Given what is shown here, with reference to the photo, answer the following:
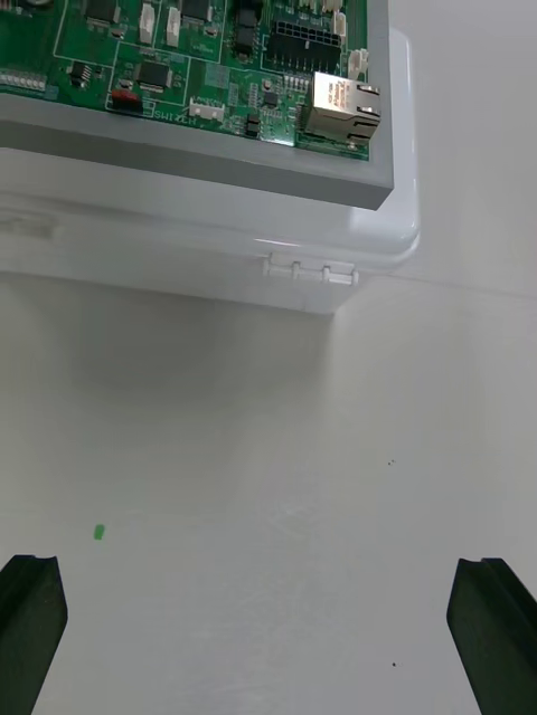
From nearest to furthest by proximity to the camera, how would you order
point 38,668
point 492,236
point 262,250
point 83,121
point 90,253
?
point 38,668
point 83,121
point 262,250
point 90,253
point 492,236

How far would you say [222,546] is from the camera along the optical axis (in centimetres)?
26.8

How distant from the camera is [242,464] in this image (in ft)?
0.929

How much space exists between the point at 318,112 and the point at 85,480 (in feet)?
0.759

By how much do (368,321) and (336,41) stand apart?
193 mm

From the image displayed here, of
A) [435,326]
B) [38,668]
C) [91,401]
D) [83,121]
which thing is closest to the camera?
[38,668]

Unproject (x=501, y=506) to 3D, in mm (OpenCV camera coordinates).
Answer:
(165, 102, 301)

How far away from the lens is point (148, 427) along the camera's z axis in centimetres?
27.8

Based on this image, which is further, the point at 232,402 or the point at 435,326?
the point at 435,326

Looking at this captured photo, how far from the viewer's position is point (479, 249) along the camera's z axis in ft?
1.202

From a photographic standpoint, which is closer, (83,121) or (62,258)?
(83,121)

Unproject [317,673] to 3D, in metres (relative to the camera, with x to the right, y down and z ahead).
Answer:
(0.033, 0.187, 0.259)

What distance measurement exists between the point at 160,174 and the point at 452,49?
413 millimetres

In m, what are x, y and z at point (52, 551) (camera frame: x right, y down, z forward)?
(-0.121, 0.111, 0.250)

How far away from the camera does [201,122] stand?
15.6 cm

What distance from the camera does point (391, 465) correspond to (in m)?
0.301

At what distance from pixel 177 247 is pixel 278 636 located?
232 millimetres

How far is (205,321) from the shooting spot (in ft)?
0.995

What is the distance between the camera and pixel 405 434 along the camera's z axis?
1.012 feet

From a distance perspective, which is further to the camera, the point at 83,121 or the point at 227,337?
the point at 227,337

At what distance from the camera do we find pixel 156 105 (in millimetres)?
154

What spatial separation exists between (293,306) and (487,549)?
20.8 centimetres

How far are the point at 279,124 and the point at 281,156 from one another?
0.014 meters
